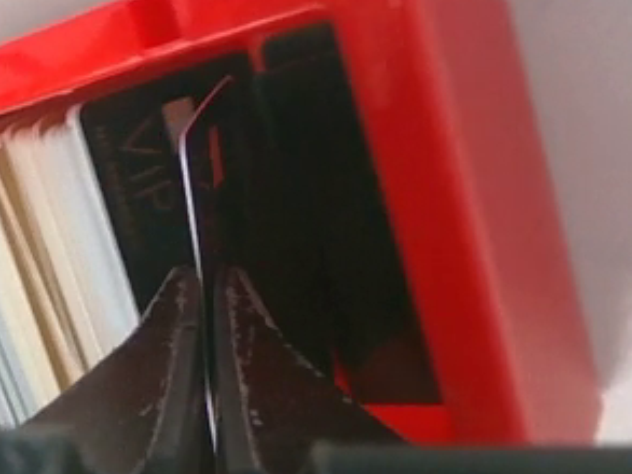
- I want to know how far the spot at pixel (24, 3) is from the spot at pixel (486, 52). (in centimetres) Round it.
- 13 cm
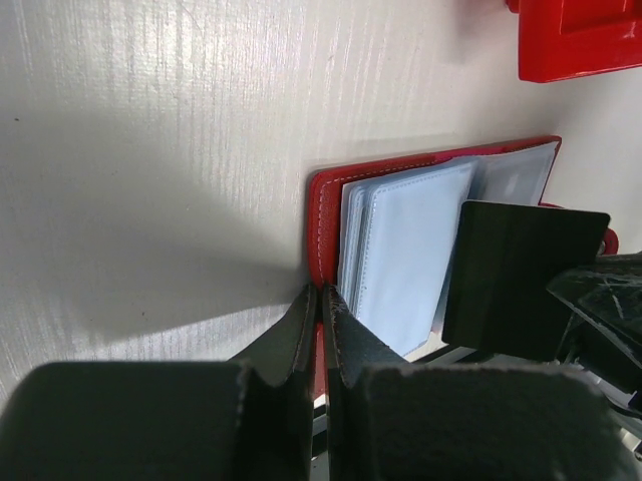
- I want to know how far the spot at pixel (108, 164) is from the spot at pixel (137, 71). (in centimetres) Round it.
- 2 cm
